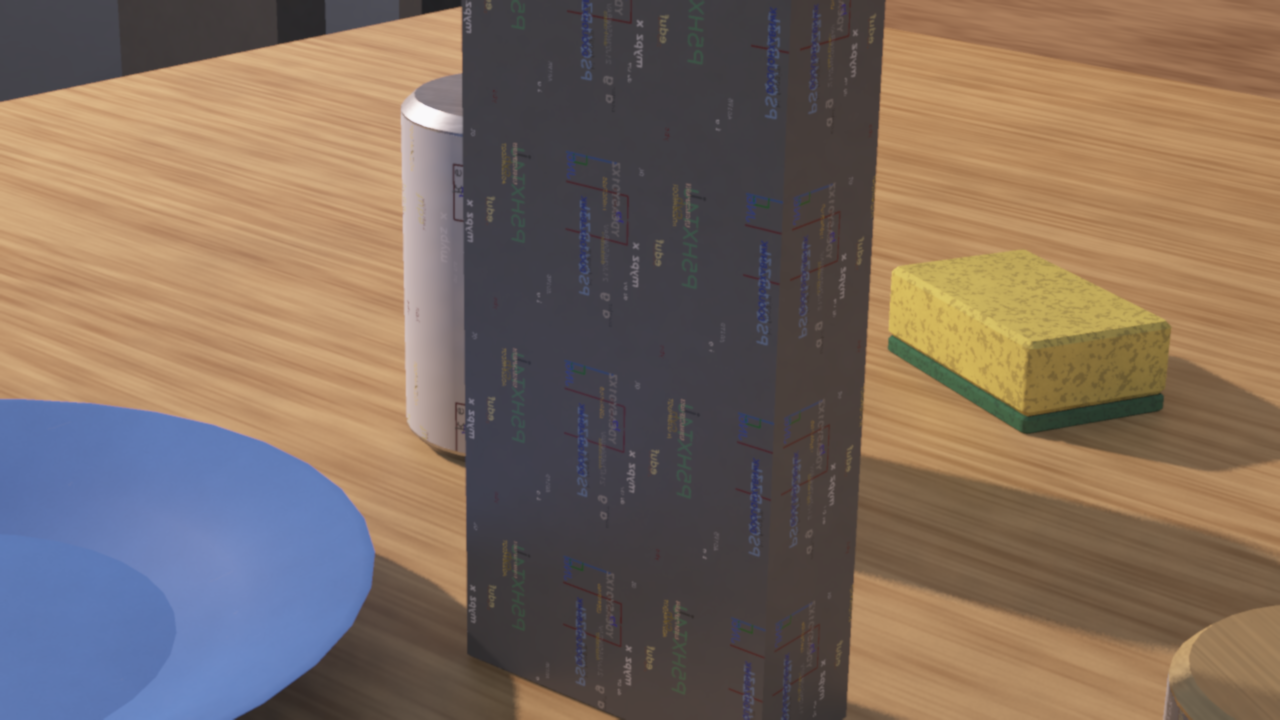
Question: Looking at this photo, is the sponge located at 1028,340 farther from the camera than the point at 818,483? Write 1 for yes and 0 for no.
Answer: 1

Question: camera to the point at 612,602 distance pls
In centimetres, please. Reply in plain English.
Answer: Somewhere near 56 centimetres.

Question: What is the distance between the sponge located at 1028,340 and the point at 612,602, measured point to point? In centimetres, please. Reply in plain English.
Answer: Around 23 centimetres, point to point.

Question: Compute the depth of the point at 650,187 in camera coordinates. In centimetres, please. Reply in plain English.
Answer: The depth is 52 centimetres.

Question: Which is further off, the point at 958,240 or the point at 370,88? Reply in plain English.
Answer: Farther: the point at 370,88

